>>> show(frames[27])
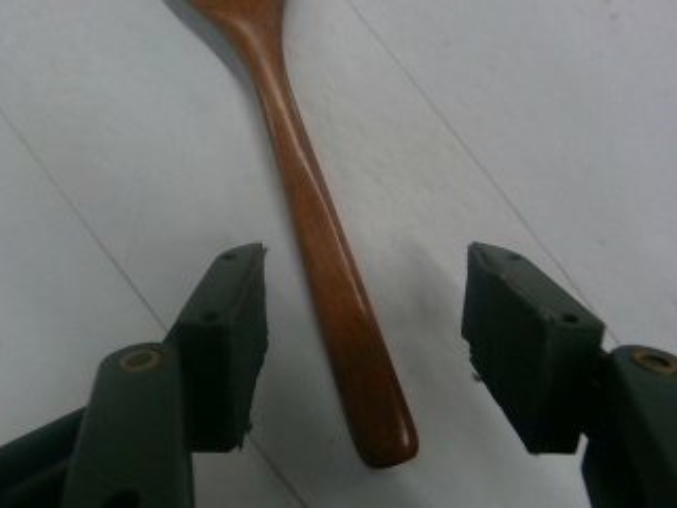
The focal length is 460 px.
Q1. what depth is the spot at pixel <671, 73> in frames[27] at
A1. 13.3 cm.

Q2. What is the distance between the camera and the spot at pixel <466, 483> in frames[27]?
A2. 12.8 cm.

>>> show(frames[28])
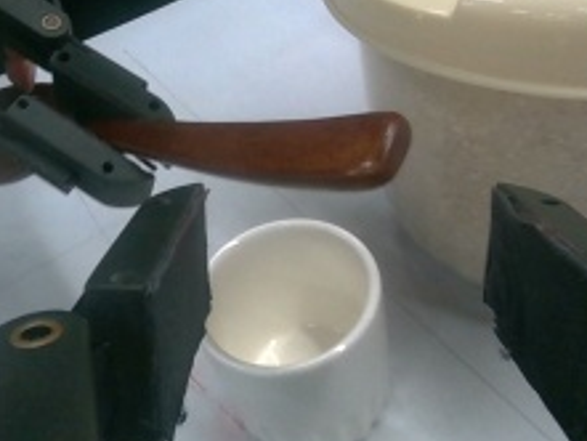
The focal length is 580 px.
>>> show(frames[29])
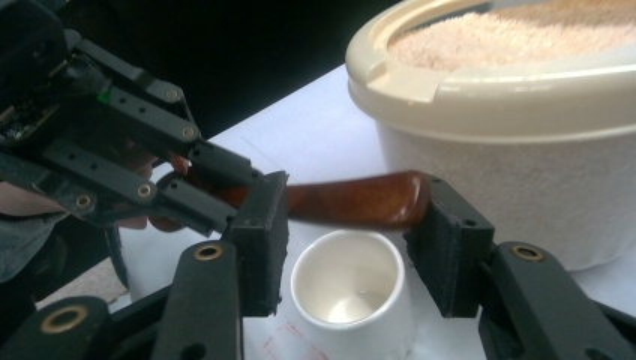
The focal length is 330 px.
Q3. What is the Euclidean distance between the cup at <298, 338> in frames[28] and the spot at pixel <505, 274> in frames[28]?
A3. 16.4 cm.

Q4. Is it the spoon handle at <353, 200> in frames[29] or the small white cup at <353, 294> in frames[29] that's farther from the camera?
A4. The small white cup.

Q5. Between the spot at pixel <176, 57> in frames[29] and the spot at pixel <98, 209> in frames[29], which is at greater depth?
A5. The spot at pixel <176, 57> in frames[29].

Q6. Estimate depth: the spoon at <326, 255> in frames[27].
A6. 12.0 cm.

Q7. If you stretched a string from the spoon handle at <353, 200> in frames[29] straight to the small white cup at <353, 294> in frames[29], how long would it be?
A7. 15.7 cm.

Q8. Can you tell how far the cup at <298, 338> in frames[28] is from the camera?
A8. 24.8 cm.

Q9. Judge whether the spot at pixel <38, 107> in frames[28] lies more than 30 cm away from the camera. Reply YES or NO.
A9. NO.

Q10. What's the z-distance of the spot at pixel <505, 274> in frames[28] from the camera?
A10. 9.3 cm.

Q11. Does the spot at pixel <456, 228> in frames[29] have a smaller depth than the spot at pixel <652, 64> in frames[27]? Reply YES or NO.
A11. YES.

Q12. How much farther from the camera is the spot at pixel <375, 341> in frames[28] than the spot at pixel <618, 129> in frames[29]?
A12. 7.2 cm.

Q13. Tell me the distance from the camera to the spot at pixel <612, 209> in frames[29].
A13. 15.3 cm.

